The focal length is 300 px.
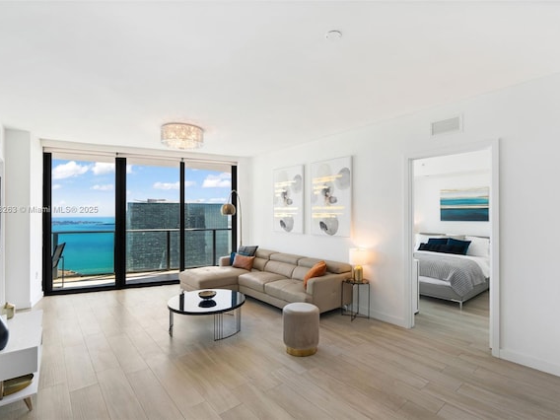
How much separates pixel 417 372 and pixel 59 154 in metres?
6.46

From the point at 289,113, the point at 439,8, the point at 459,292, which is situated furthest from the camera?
the point at 459,292

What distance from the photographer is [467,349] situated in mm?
3163

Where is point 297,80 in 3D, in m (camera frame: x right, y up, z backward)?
(0.17, 1.24, -2.84)

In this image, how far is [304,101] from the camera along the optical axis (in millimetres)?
3383

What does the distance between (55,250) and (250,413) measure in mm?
5250

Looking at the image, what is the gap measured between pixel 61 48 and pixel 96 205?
13.8ft

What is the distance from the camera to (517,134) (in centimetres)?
289

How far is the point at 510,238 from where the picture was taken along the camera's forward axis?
2.94 meters

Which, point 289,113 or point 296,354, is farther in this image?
point 289,113

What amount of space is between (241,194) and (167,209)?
1.65 metres

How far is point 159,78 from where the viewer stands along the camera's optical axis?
279 cm

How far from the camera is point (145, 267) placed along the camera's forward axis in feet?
21.1

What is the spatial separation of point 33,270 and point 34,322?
8.61 feet

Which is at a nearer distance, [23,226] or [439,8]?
[439,8]

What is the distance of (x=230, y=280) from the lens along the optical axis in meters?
5.22

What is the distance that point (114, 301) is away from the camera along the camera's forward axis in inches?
198

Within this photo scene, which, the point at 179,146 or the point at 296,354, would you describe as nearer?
the point at 296,354

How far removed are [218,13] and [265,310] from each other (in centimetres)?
389

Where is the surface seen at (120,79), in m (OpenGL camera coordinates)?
(-1.48, 1.22, -2.81)

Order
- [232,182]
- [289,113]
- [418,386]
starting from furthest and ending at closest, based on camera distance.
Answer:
[232,182] → [289,113] → [418,386]

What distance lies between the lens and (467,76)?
2.71m

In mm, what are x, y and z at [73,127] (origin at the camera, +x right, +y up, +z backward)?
(-3046, 1215, -4469)
